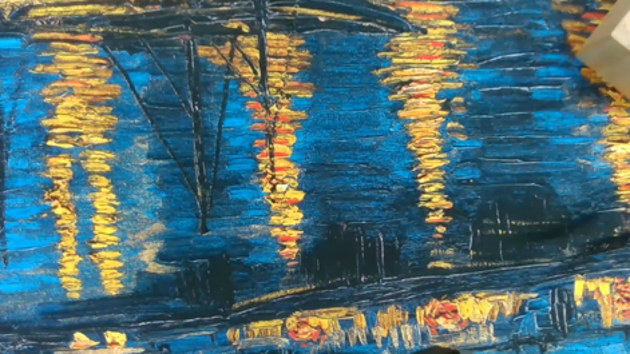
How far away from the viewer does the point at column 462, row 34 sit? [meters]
0.442 meters
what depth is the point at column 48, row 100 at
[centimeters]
45.3 centimeters
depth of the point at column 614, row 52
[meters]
0.395 meters
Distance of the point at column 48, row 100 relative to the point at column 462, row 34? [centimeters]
30.4 centimeters
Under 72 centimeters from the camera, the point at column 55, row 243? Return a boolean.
True
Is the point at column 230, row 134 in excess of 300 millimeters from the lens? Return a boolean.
True
